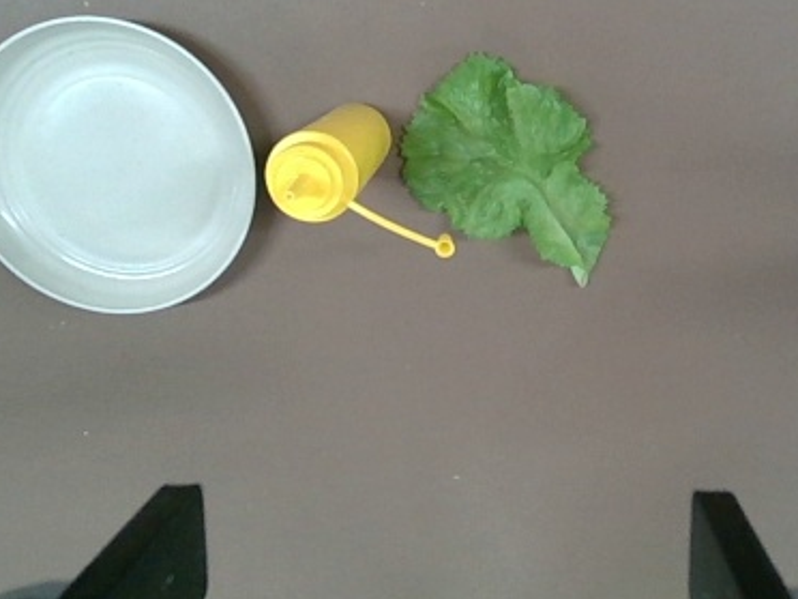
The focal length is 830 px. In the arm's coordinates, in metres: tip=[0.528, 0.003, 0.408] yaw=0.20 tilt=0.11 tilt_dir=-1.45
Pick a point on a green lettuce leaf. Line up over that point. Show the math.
Green lettuce leaf: at (492, 144)
Where the gripper would land: (492, 166)
Error right in the image ~ 0.000 m
Error up in the image ~ 0.014 m
Image right, in the arm's axes = (cos(yaw), sin(yaw)) = (cos(0.20), sin(0.20)) = (0.980, 0.199)
Image up, in the arm's axes = (-sin(yaw), cos(yaw)) = (-0.199, 0.980)
Move = error right * image right + error up * image up = 0.000 * (0.980, 0.199) + 0.014 * (-0.199, 0.980) = (-0.003, 0.014) m
Target = tip + move = (0.528, 0.003) + (-0.003, 0.014) = (0.525, 0.017) m
Length of the move = sqrt((-0.003)**2 + 0.014**2) = 0.014 m
Already lined up (within 0.02 m)? 0.014 < 0.02, so yes
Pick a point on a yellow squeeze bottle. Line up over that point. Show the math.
Yellow squeeze bottle: at (324, 162)
Where the gripper would land: (492, 166)
Error right in the image ~ -0.079 m
Error up in the image ~ 0.026 m
Image right, in the arm's axes = (cos(yaw), sin(yaw)) = (cos(0.20), sin(0.20)) = (0.980, 0.199)
Image up, in the arm's axes = (-sin(yaw), cos(yaw)) = (-0.199, 0.980)
Move = error right * image right + error up * image up = -0.079 * (0.980, 0.199) + 0.026 * (-0.199, 0.980) = (-0.083, 0.010) m
Target = tip + move = (0.528, 0.003) + (-0.083, 0.010) = (0.445, 0.013) m
Length of the move = sqrt((-0.083)**2 + 0.010**2) = 0.084 m
Already lined up (within 0.02 m)? 0.084 >= 0.02, so no
